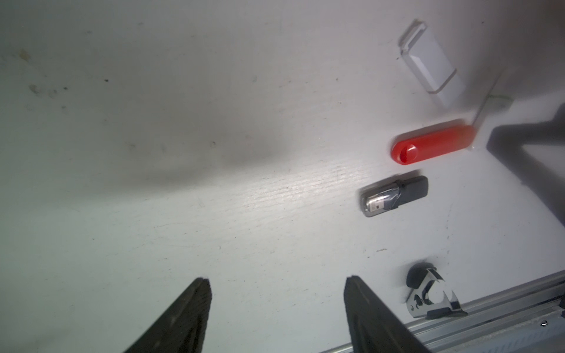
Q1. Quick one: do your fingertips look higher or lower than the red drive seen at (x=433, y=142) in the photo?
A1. lower

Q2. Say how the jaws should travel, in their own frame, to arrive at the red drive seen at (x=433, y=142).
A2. right: 11.2 cm, up: 4.3 cm, forward: 7.7 cm

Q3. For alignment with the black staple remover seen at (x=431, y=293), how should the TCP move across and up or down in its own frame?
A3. right: 14.5 cm, down: 9.3 cm

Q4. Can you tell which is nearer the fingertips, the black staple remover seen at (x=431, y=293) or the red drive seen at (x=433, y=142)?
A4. red drive

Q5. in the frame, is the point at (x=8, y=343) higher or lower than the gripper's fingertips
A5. lower

